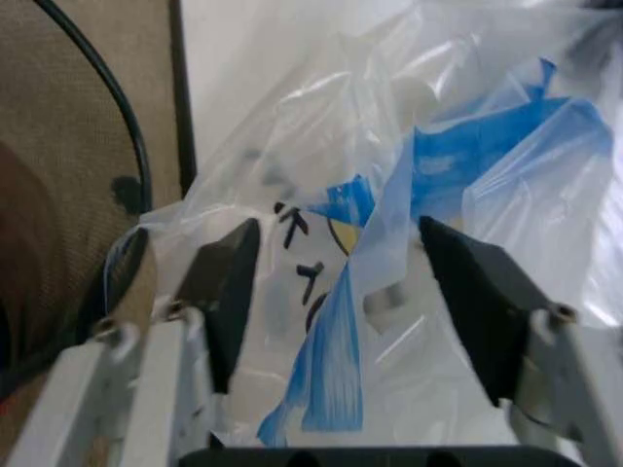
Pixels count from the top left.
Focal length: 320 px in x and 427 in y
### Point (458, 389) and point (611, 254): which of them is farther from the lens? Tell me briefly.
Point (458, 389), it's more distant.

### Identify whichever of point (491, 222) and point (210, 58) lies farther from the camera. Tell me briefly.
I think point (210, 58).

### Does the gap between the lens and point (561, 109) exceed 0.1 metres?
Yes

### depth of point (540, 233)
Tell me briefly.
Estimated at 0.24 metres.

### Check whether the distance from the camera to point (459, 368) is below 0.17 metres.
No

### Work out how far point (458, 389) is from point (491, 222). Tell me briefly.
Somewhere around 0.11 metres.

### Determine the distance from point (561, 109) to point (210, 58). Tell me briefly.
Best guess: 0.61 metres.

